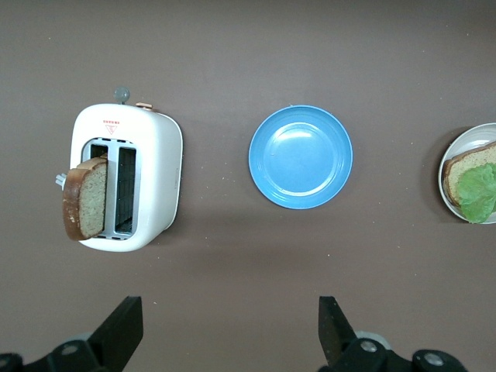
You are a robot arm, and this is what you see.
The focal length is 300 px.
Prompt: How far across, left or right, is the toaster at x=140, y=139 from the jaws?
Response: left by 0.149 m

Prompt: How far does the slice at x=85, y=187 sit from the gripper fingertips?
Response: about 0.305 m

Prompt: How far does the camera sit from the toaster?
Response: about 0.432 m

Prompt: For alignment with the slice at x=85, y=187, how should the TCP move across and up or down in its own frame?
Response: left by 0.202 m; up by 0.045 m

